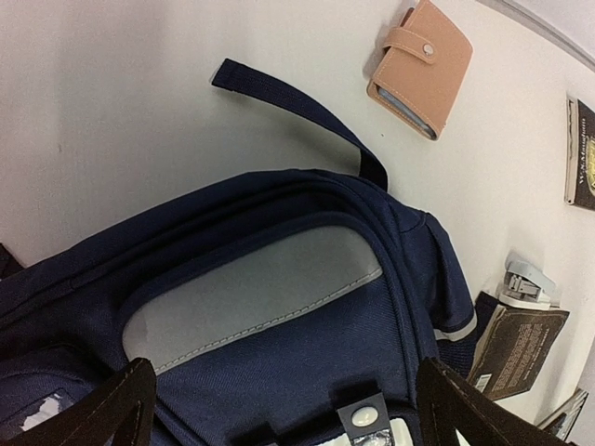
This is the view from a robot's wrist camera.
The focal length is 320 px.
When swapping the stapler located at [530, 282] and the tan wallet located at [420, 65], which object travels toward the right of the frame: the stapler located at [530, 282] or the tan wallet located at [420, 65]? The tan wallet
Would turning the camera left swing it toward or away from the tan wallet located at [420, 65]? Away from
